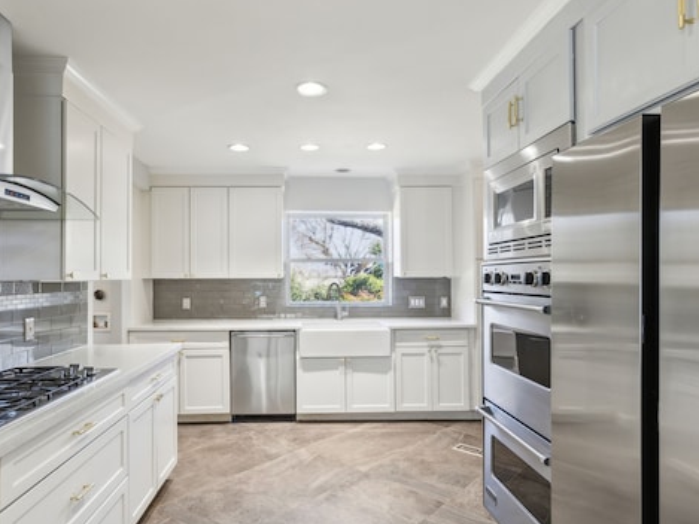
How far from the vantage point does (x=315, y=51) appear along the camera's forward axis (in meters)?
2.13

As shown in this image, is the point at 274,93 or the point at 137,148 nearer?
the point at 274,93

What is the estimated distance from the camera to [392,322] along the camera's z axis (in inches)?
183

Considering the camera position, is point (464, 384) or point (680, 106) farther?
point (464, 384)

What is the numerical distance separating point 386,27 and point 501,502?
218 cm

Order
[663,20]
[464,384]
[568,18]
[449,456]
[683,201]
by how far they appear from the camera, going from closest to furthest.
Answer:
[683,201], [663,20], [568,18], [449,456], [464,384]

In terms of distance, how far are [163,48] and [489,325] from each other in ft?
6.57

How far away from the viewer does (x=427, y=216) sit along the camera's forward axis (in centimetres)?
468

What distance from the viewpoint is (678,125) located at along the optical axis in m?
1.10

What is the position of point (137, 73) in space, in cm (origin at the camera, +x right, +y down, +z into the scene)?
(-106, -94, 229)

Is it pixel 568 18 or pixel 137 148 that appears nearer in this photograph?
pixel 568 18

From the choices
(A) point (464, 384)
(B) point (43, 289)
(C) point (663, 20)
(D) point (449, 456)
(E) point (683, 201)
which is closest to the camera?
(E) point (683, 201)

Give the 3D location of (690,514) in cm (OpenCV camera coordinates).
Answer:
(70, 53, 103)

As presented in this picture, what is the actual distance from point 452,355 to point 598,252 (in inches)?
123

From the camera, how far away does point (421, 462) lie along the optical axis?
3.37 metres

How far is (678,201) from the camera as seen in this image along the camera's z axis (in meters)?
1.09

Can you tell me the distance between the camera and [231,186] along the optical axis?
177 inches

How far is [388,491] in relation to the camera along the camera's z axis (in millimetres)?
2877

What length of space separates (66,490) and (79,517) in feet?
0.56

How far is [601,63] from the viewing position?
1.61 metres

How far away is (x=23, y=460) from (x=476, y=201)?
393 centimetres

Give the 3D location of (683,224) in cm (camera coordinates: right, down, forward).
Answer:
(71, -8, 108)

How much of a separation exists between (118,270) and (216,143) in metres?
1.29
